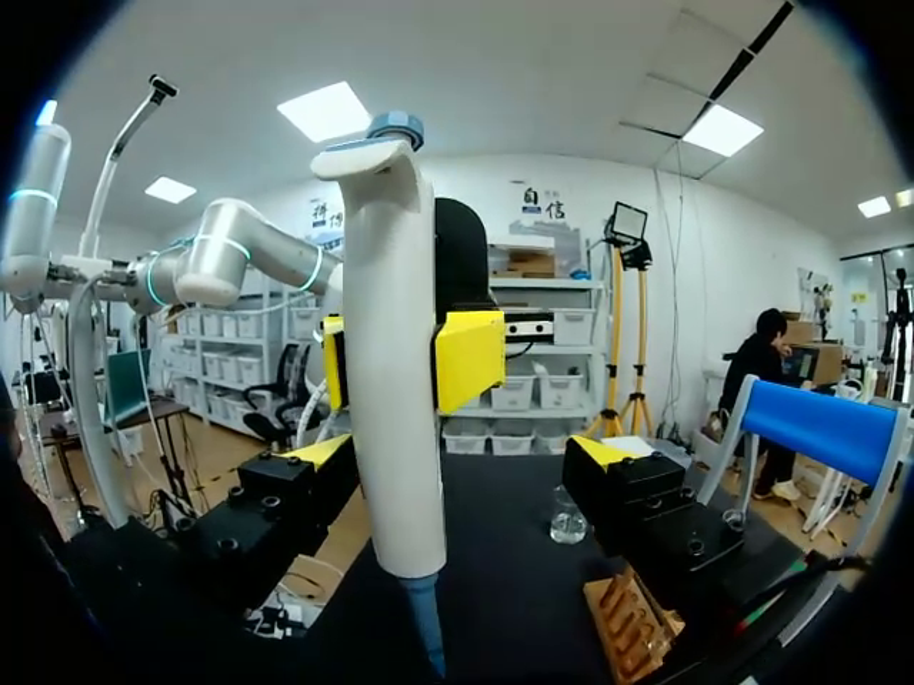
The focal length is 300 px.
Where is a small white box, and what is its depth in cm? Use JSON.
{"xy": [573, 321], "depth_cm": 180.5}
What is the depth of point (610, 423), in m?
1.660
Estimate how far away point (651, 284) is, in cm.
220.5
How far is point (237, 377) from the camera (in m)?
2.166
